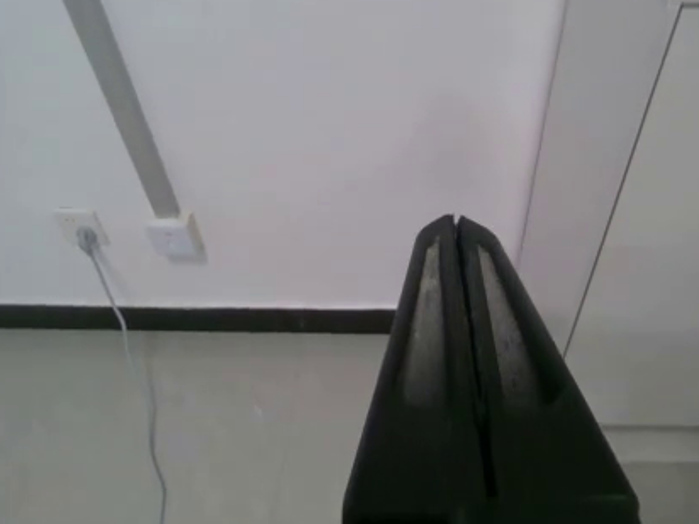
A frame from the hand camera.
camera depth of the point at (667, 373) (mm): 540
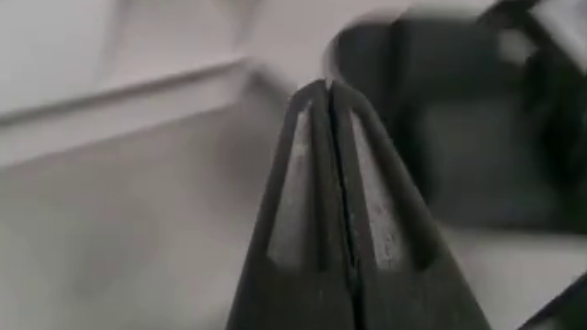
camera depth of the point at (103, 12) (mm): 428
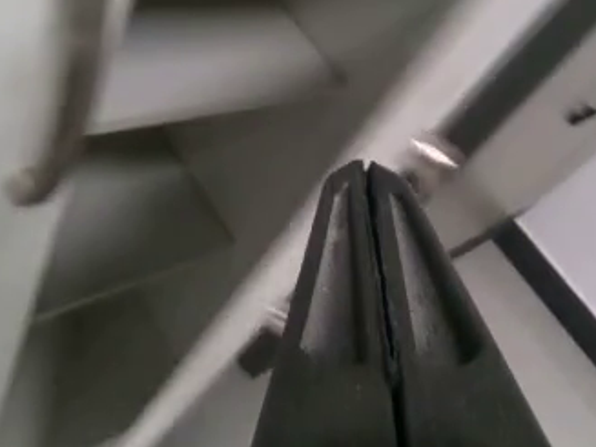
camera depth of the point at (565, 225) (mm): 1061
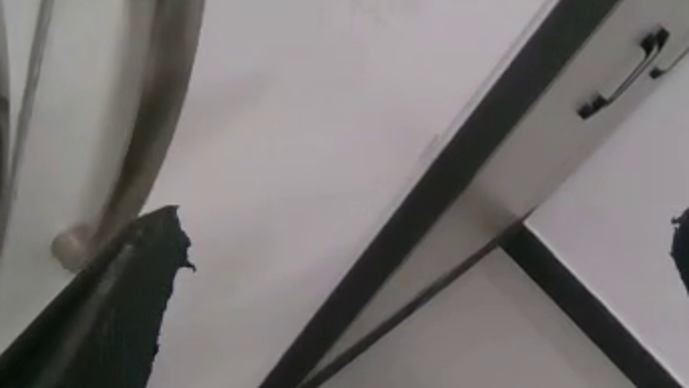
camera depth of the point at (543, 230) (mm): 1118
